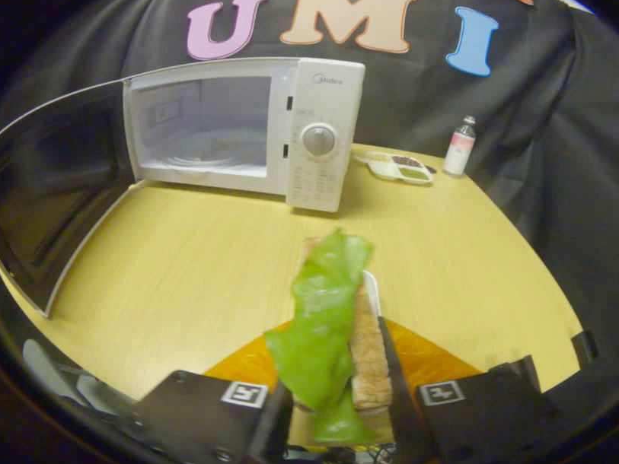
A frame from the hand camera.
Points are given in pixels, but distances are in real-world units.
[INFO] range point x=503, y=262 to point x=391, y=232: 21 cm
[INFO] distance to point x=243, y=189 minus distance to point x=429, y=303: 15 cm
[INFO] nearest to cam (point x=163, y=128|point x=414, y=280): point x=414, y=280
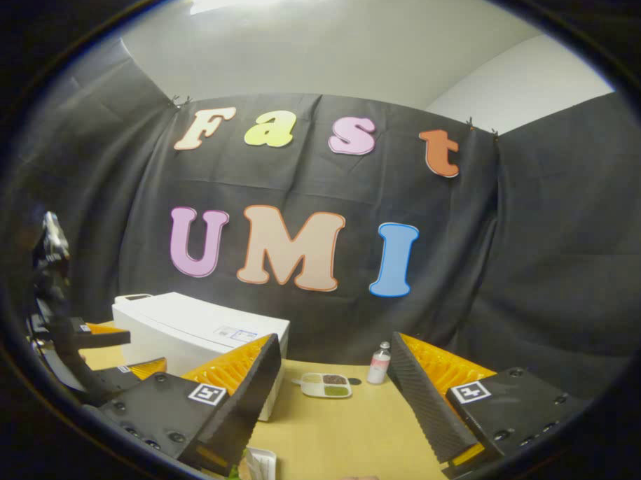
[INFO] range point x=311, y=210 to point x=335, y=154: 28 cm
